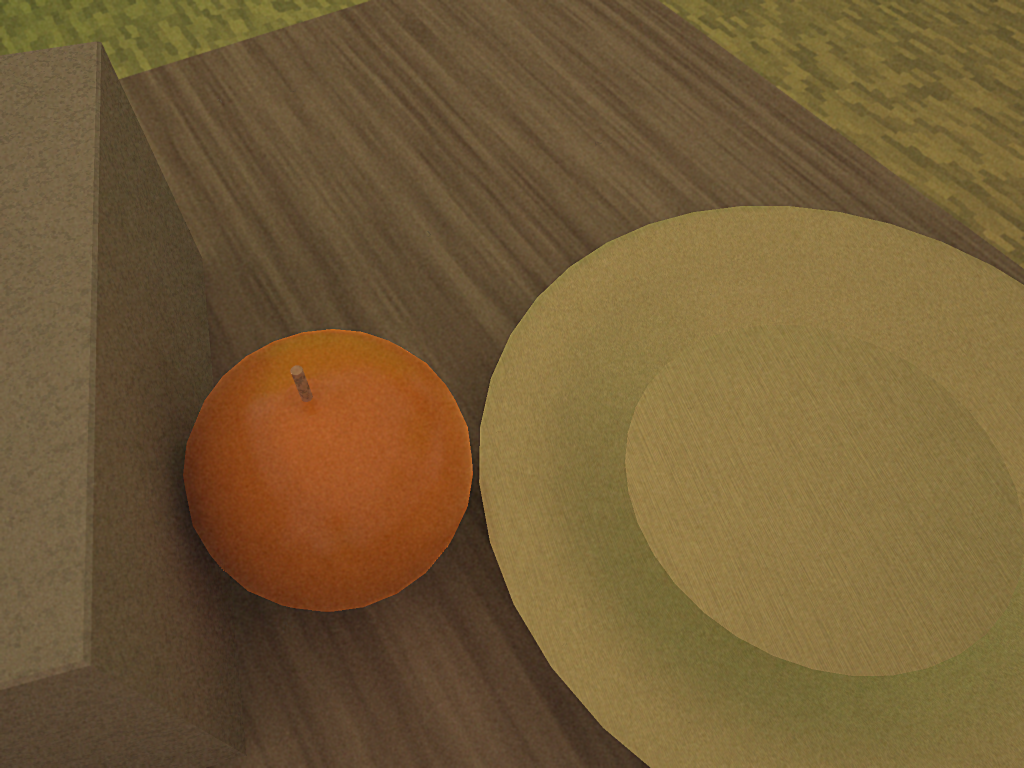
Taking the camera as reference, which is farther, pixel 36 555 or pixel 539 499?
pixel 539 499

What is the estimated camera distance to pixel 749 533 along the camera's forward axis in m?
0.21

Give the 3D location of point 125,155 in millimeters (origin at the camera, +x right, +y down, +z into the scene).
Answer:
(-104, -61, 204)

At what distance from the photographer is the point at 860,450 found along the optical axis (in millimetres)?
229

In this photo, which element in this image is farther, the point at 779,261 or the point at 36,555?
the point at 779,261

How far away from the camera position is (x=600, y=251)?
256 mm

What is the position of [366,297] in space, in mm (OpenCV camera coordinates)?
(-51, -30, 267)

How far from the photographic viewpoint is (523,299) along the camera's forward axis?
26.7 cm

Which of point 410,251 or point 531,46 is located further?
point 531,46

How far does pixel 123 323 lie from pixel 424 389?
0.223 ft

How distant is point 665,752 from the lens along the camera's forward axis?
0.17 metres

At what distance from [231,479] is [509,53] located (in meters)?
0.26

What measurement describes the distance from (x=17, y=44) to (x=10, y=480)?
2.10 metres

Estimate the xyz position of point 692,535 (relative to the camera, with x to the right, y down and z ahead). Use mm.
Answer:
(51, 42, 213)

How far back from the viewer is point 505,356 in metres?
0.23

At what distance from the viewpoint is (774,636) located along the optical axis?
19.8cm

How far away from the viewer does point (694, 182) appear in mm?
302

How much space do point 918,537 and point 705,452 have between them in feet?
0.20

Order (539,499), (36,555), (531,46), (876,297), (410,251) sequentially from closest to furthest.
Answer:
(36,555) → (539,499) → (876,297) → (410,251) → (531,46)

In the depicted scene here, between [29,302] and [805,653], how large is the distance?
19.7cm

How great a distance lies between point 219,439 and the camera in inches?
6.53

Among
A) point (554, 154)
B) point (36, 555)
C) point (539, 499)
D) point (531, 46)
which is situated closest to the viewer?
point (36, 555)

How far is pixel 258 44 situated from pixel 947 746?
371 millimetres
